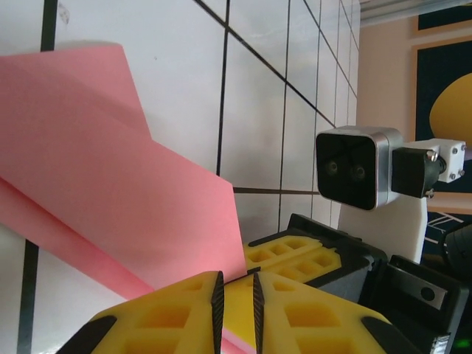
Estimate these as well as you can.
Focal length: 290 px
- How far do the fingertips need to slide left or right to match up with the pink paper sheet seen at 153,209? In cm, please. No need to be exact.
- left 3 cm
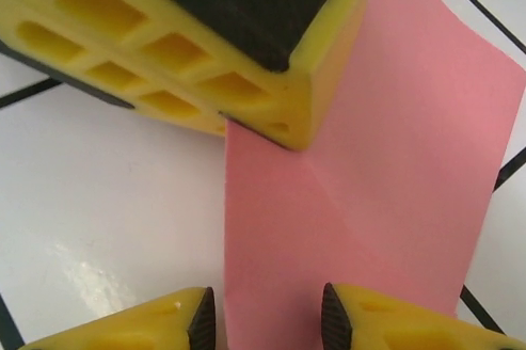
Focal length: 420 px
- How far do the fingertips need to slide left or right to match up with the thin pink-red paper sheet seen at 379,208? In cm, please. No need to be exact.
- right 3 cm
